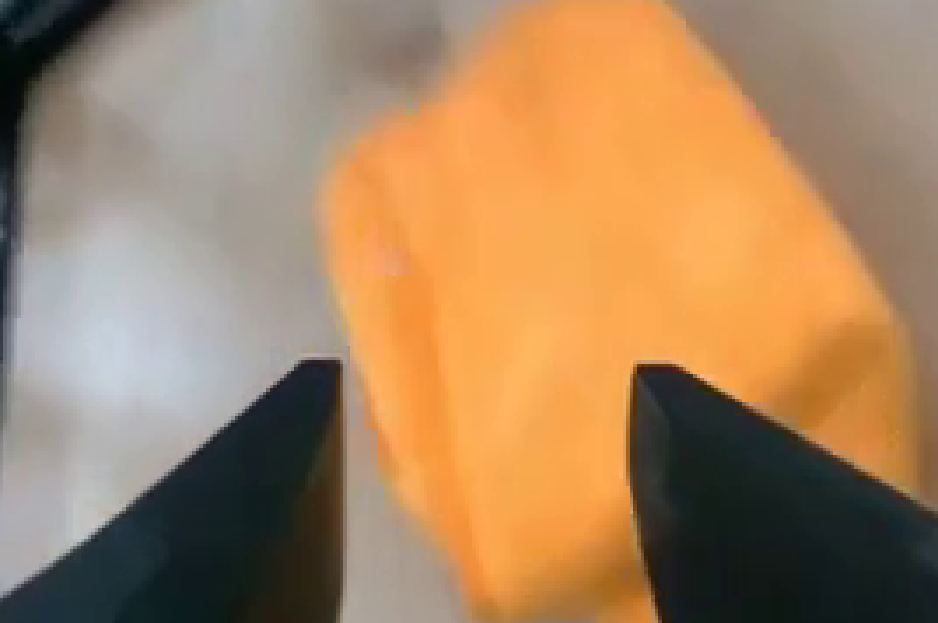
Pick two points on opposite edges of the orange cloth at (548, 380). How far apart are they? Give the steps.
True span: about 10.7 cm
Endpoints: (402, 498), (804, 177)
Span in pixels = sqrt((804 - 402)^2 + (498 - 177)^2) = 514 px
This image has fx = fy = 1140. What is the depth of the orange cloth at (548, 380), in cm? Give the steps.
Depth = focal length * true span / span in pixels = 1140 * 10.7 / 514 = 23.7 cm
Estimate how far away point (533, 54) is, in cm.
30.9
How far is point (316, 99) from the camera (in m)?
0.436
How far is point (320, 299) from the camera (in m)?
0.368
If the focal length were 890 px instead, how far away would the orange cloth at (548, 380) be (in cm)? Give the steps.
Depth = focal length * true span / span in pixels = 890 * 10.7 / 514 = 18.5 cm
